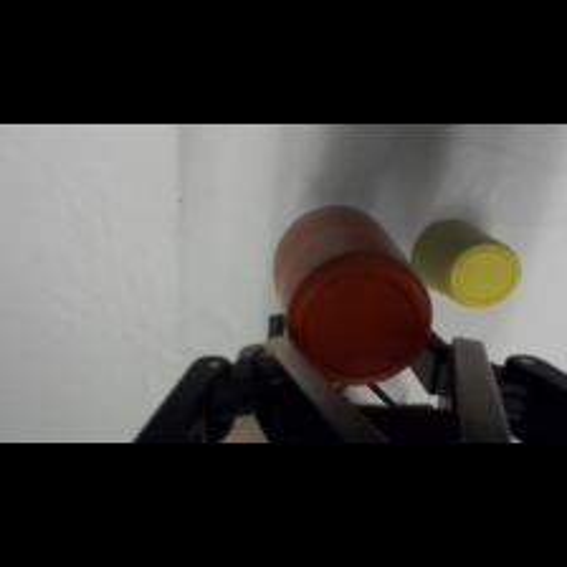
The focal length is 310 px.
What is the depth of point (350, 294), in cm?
11.8
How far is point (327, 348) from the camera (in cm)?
12.4
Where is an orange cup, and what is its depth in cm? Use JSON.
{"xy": [350, 307], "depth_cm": 12.0}
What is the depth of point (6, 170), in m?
0.36
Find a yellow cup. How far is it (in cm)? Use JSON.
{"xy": [467, 261], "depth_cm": 25.2}
